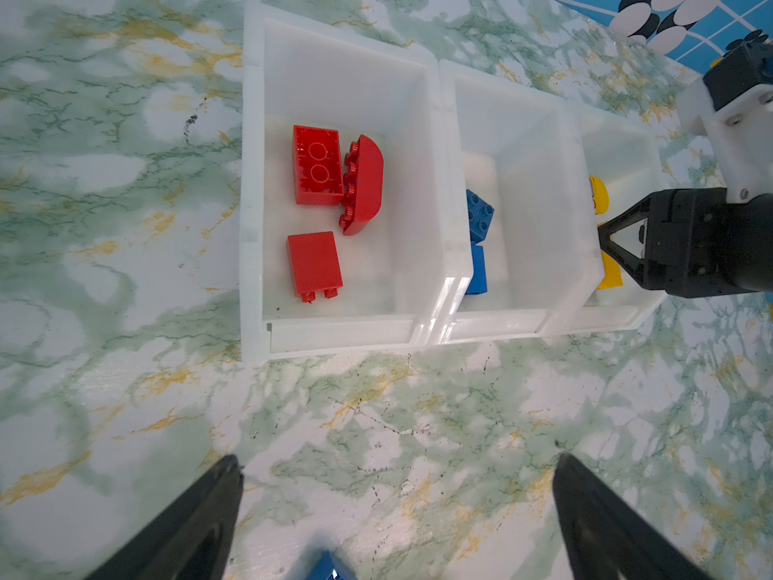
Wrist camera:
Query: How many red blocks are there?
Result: There are three red blocks.
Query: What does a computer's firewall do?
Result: Filters network traffic to block unwanted connections.
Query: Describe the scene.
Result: White bins stand side by side on a marble-patterned surface, with toy blocks sorted into them by colour. A black gripper on another robot arm reaches into the bin on the right. Dark, blurry gripper fingers show at the bottom of the view.
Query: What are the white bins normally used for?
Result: Storing and sorting small items.
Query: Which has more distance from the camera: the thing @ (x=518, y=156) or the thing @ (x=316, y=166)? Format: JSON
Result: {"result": "thing @ (x=518, y=156)"}
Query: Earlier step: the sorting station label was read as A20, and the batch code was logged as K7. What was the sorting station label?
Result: The sorting station label was A20.
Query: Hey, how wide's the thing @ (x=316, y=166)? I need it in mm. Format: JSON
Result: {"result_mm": 34}
